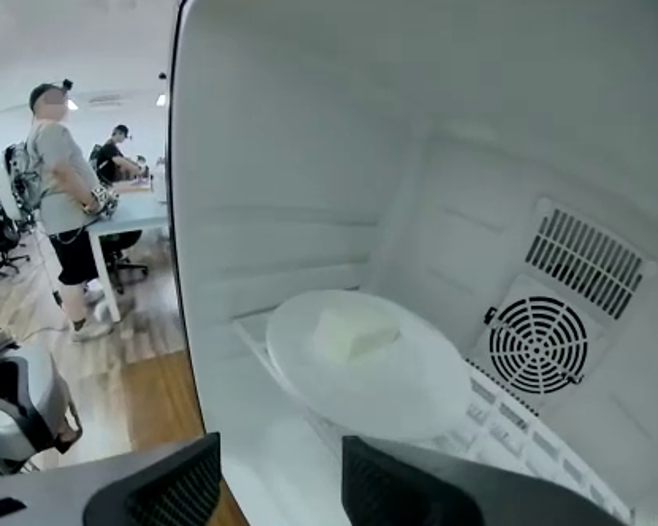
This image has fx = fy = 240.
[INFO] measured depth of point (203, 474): 0.06 meters
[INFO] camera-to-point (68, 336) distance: 1.05 meters
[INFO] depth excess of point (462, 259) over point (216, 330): 0.04 meters
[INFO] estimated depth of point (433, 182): 0.22 meters
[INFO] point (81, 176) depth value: 0.95 meters
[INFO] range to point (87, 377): 0.88 meters
